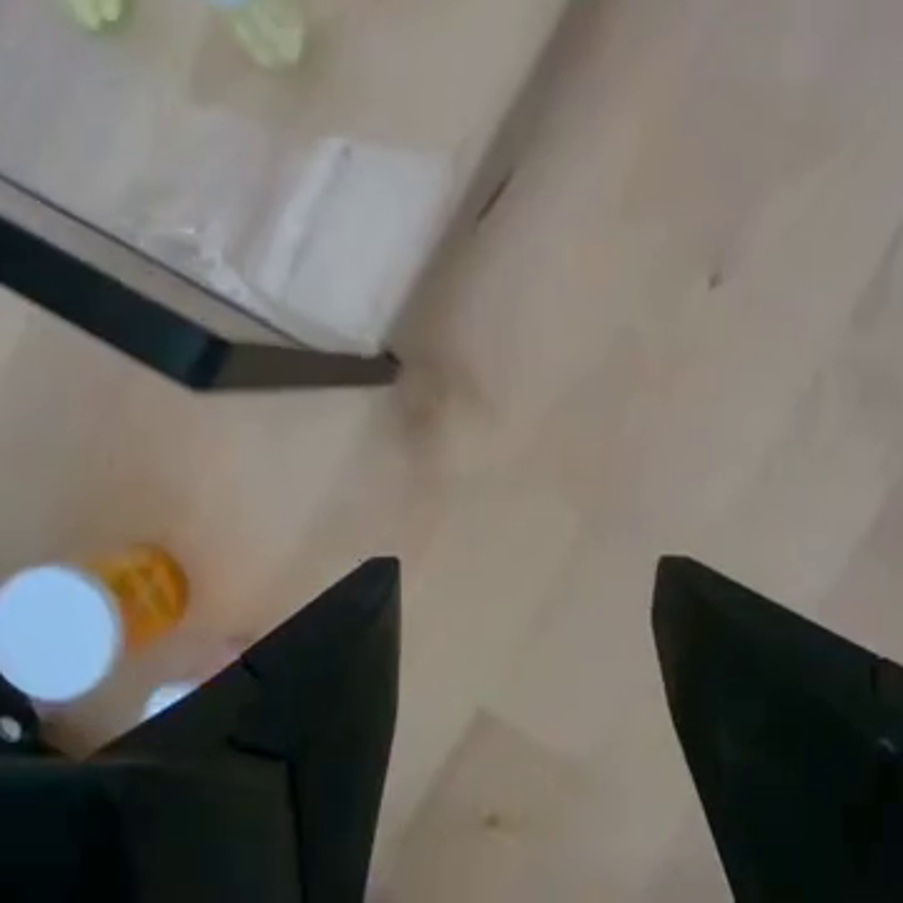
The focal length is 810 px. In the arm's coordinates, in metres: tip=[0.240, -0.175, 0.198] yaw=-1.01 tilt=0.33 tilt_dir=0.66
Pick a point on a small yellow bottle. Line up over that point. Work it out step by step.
Small yellow bottle: pixel (267, 41)
Spot straight below the gripper: (494, 495)
Offset right in the image ≈ -0.076 m
Offset up in the image ≈ 0.154 m
Image right, in the arm's axes = (cos(yaw), sin(yaw)) = (cos(-1.01), sin(-1.01)) = (0.532, -0.847)
Image up, in the arm's axes = (-sin(yaw), cos(yaw)) = (0.847, 0.532)
Move = offset right × image right + offset up × image up = -0.076 × (0.532, -0.847) + 0.154 × (0.847, 0.532) = (0.090, 0.146) m
Goal = tip + move = (0.240, -0.175) + (0.090, 0.146) = (0.330, -0.029) m
Length of the move = √(0.090² + 0.146²) = 0.172 m
Lined up to begin with (within 0.02 m)? 0.172 ≥ 0.02, so no
